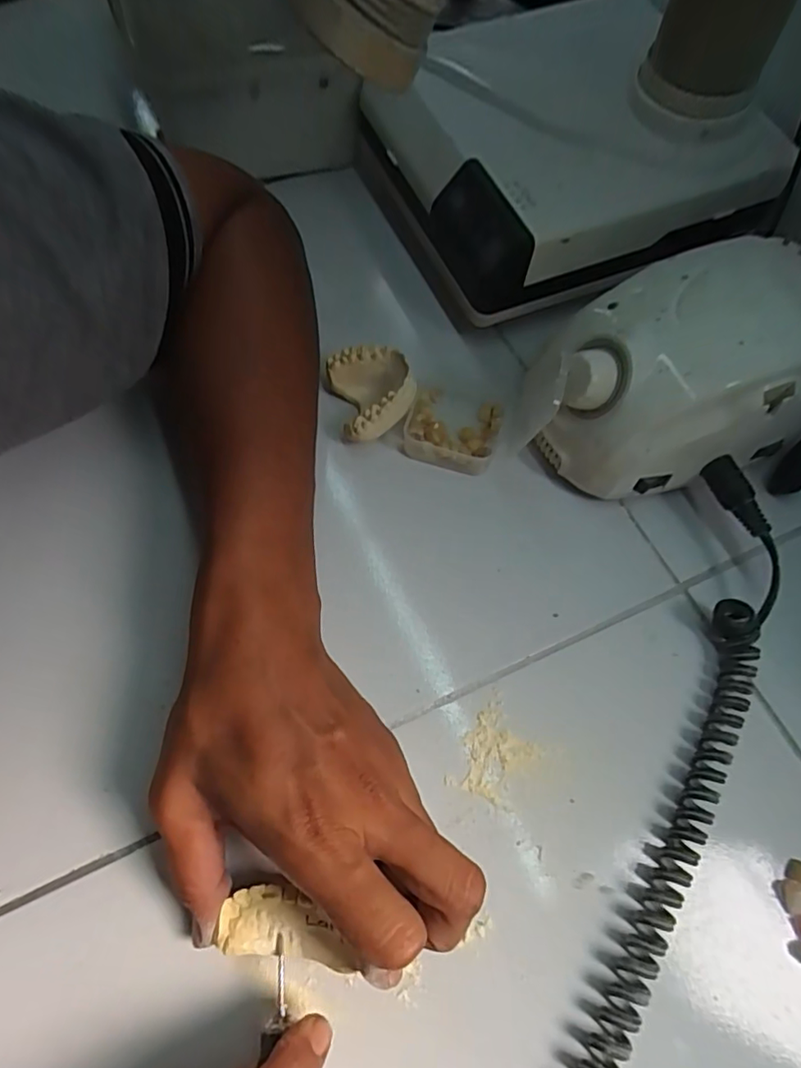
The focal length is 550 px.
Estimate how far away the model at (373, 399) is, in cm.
32.7
